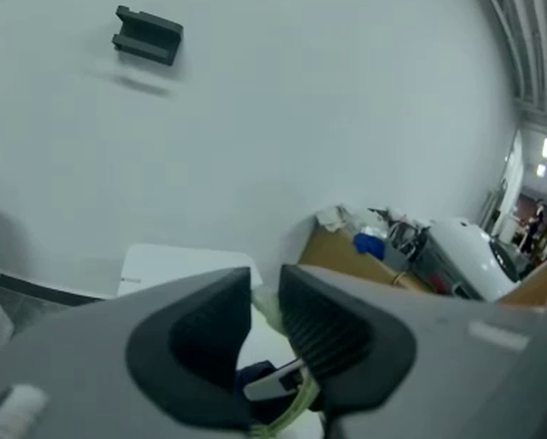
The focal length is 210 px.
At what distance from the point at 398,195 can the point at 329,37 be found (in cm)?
92.8

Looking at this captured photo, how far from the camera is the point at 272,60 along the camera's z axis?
54.5 centimetres

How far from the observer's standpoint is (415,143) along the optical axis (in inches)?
39.17

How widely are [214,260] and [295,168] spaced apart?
436 millimetres

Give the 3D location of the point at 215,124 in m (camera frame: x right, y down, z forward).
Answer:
(-0.179, -0.287, 0.597)

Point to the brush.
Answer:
(278, 415)

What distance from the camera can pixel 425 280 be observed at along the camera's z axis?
70.2 centimetres

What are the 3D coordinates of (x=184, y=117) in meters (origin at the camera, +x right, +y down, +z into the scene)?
(-0.267, -0.293, 0.551)

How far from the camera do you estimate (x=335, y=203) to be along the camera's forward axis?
97.3cm

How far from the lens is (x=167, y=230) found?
733 millimetres

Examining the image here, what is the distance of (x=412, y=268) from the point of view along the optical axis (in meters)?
0.76

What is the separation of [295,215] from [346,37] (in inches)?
29.26

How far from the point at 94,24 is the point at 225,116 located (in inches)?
18.80

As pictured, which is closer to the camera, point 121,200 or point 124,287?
point 124,287

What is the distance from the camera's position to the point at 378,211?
1082 mm

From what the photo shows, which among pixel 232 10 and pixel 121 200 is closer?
pixel 232 10

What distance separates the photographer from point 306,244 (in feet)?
3.44

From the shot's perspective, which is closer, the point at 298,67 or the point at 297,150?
the point at 298,67
